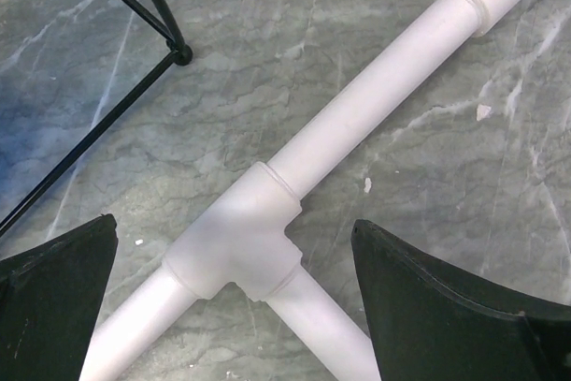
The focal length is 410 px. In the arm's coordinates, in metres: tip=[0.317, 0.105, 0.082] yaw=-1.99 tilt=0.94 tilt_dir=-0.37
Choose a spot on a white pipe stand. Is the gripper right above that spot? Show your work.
White pipe stand: pixel (233, 248)
Spot straight below the gripper: (242, 223)
Error right in the picture ≈ -0.005 m
Error up in the picture ≈ -0.012 m
Picture right, in the arm's axes = (cos(yaw), sin(yaw)) = (cos(-1.99), sin(-1.99)) = (-0.407, -0.913)
Picture up, in the arm's axes = (-sin(yaw), cos(yaw)) = (0.913, -0.407)
Move = error right × picture right + error up × picture up = -0.005 × (-0.407, -0.913) + (-0.012) × (0.913, -0.407) = (-0.009, 0.009) m
Target = tip + move = (0.317, 0.105) + (-0.009, 0.009) = (0.308, 0.114) m
Distance to move = √((-0.009)² + 0.009²) = 0.013 m
Lined up (within 0.02 m)? 0.013 < 0.02, so yes
